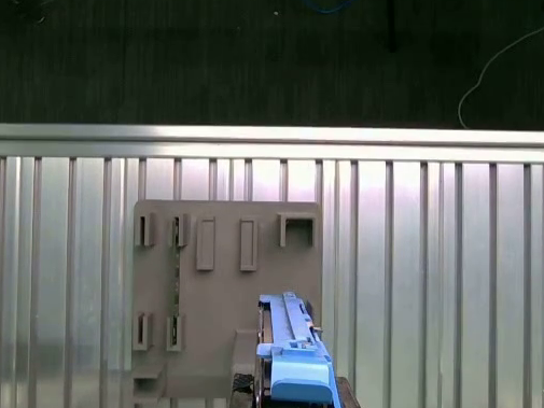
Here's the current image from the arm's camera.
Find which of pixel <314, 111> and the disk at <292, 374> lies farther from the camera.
Pixel <314, 111>.
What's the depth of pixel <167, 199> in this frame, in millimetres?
Approx. 468 mm.
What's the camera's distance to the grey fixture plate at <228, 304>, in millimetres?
Approx. 462 mm.
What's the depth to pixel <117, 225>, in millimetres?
Approx. 473 mm.
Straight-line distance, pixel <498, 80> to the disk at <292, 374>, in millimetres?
Approx. 1449 mm.
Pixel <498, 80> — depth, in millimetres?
Approx. 1319 mm.
